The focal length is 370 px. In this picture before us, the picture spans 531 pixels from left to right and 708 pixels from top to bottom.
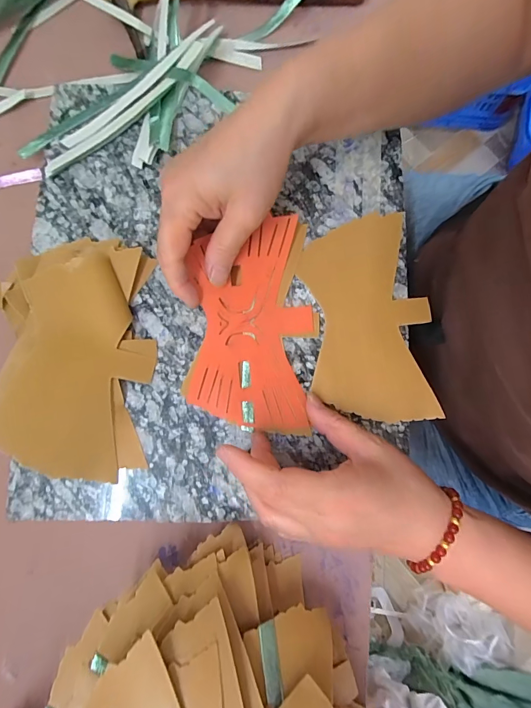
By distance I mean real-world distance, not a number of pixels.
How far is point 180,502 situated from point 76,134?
0.310m

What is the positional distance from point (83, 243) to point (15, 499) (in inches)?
7.75

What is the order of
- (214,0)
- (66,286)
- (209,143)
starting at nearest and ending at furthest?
(209,143)
(66,286)
(214,0)

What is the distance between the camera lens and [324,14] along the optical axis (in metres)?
0.355

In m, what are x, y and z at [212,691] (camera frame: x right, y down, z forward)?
(-0.028, 0.175, 0.187)

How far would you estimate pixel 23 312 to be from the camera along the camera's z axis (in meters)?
0.269

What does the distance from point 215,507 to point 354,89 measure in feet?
0.975

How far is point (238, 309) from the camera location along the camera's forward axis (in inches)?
11.27

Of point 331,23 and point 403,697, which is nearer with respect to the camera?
point 331,23

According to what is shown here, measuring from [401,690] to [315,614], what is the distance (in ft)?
2.455

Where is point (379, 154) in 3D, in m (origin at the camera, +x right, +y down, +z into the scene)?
(0.096, -0.170, 0.320)

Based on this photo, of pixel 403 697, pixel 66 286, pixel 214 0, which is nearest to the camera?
pixel 66 286

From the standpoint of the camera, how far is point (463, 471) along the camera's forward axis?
376 millimetres

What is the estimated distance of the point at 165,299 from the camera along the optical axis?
290 millimetres

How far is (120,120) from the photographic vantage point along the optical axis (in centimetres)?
30.9

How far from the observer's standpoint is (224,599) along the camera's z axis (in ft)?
0.730

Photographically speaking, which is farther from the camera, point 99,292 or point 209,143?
point 99,292

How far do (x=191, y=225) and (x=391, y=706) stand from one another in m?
0.919

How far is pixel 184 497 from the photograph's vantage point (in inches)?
10.46

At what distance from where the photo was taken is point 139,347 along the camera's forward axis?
0.904 ft

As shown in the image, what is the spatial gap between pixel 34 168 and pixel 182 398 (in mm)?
239

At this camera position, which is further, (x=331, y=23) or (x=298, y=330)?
(x=331, y=23)

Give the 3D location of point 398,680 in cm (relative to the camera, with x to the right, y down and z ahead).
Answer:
(28.0, 69.4, 77.5)
